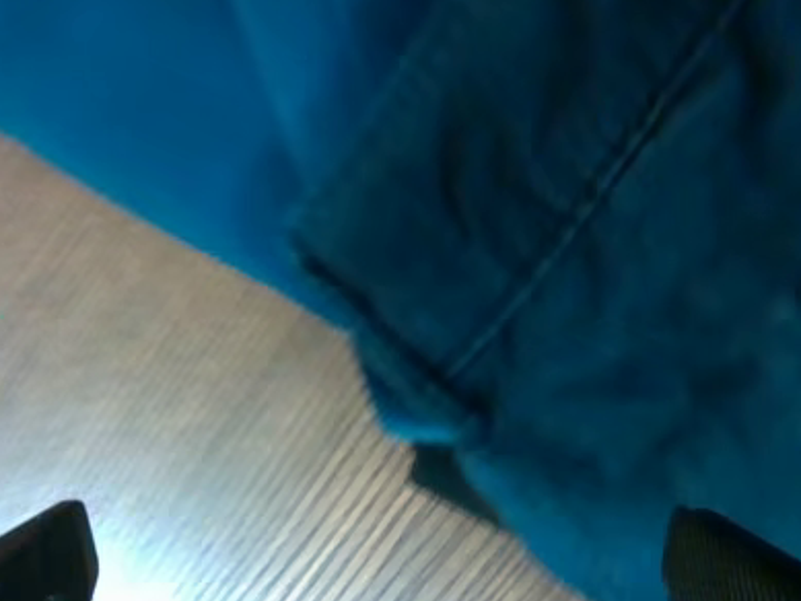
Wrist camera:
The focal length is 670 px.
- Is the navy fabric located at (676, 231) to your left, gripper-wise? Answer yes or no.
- no
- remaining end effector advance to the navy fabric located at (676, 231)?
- 0.060 meters more.
